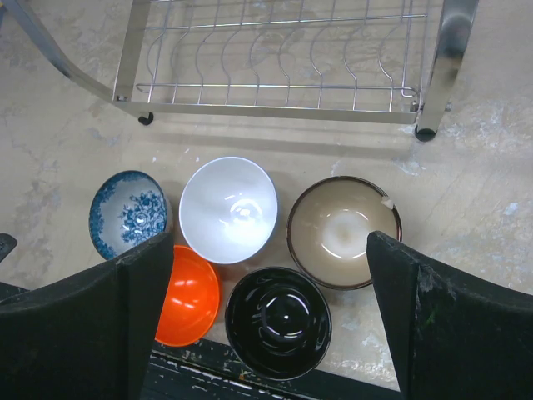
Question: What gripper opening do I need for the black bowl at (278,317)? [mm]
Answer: 110 mm

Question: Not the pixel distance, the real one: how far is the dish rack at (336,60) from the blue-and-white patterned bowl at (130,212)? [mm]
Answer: 342 mm

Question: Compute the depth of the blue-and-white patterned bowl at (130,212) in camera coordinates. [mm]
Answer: 455 mm

